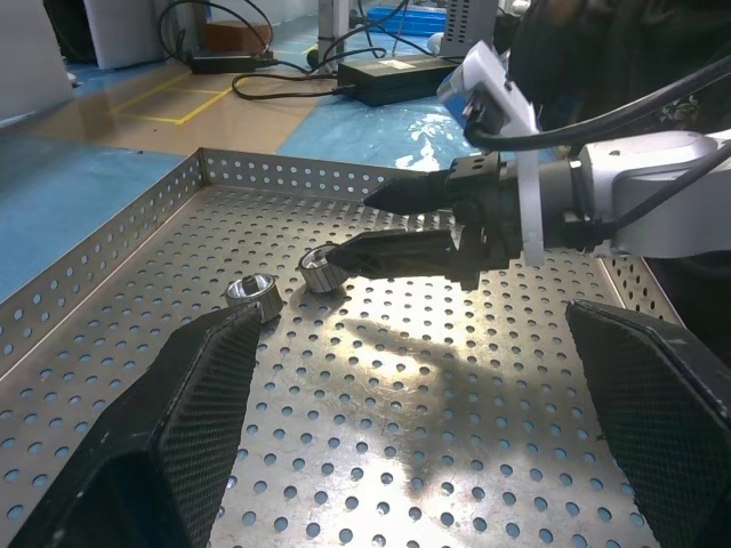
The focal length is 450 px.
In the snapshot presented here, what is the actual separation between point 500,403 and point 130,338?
234 mm

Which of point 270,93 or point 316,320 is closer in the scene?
point 316,320

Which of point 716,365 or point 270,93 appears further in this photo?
point 270,93

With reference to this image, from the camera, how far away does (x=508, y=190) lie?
238 mm

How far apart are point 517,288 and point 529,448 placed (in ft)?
0.472

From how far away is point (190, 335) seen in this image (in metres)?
0.080

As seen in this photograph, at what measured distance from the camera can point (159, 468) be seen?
0.192 feet

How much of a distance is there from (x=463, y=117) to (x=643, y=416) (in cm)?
18.4

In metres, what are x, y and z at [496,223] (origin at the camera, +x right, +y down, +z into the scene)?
(0.072, -0.029, 0.245)

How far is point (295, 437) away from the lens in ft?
0.776

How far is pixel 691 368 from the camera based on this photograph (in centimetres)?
6.7

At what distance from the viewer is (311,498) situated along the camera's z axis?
211mm

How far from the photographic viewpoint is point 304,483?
0.216 metres

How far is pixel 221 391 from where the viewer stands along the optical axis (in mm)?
77

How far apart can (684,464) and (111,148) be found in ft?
2.045

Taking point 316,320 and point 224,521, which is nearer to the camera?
point 224,521

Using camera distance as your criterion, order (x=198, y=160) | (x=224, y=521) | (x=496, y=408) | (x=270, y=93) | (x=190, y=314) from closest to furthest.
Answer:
1. (x=224, y=521)
2. (x=496, y=408)
3. (x=190, y=314)
4. (x=198, y=160)
5. (x=270, y=93)

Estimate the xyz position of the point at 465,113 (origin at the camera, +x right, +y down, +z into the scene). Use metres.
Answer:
(0.050, -0.080, 0.221)

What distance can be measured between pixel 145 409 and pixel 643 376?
0.258ft

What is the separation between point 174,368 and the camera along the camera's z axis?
71 millimetres

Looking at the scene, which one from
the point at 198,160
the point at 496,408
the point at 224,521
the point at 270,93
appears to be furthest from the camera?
the point at 270,93

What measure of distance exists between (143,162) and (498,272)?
410mm

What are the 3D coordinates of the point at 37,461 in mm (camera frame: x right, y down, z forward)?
(-162, 92, 221)
